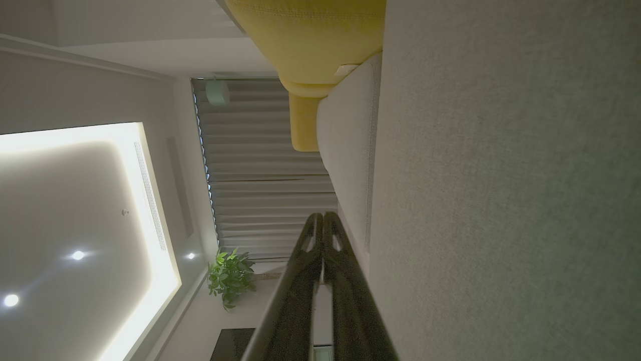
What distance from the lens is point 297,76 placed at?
1242mm

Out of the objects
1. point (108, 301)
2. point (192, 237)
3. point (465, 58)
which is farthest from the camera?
point (192, 237)

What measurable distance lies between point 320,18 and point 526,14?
1.526 ft

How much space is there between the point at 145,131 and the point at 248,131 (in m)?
1.310

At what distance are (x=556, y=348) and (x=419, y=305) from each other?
0.443 ft

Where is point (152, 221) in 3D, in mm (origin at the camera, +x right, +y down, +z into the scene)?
(-2119, 269, 3064)

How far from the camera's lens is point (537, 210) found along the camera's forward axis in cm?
12.4

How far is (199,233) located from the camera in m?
4.206

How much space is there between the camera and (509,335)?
143 mm

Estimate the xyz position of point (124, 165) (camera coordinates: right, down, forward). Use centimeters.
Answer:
(-211.4, -37.5, 260.7)

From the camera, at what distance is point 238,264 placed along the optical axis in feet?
11.805

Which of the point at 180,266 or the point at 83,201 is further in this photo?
the point at 180,266

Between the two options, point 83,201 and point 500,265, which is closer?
point 500,265

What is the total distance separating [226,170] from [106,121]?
1.688 metres

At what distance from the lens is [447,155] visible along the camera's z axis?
0.639ft

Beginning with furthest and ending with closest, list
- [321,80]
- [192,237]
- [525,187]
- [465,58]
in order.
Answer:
[192,237] → [321,80] → [465,58] → [525,187]

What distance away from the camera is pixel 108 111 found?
2.414 metres

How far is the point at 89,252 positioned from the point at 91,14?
1929 millimetres

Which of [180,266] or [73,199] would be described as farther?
[180,266]

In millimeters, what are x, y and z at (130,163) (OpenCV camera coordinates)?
(-2110, -414, 2689)

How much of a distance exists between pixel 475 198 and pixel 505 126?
48mm

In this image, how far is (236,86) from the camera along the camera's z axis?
3.532 metres

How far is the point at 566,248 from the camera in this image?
11.1 cm
